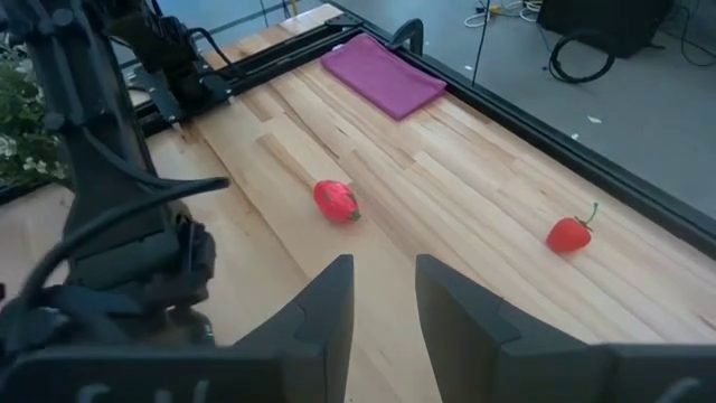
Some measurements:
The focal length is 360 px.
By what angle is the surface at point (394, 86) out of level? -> 3 degrees
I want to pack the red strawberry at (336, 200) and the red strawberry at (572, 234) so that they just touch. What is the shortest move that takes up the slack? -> 235 millimetres
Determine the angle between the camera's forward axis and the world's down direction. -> 37 degrees
